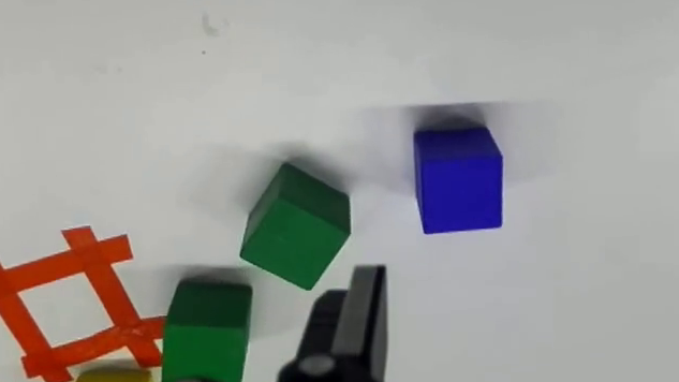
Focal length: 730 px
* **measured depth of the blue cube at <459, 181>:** 17 inches
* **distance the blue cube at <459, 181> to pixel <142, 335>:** 10 inches
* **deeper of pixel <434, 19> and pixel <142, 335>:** Pixel <142, 335>
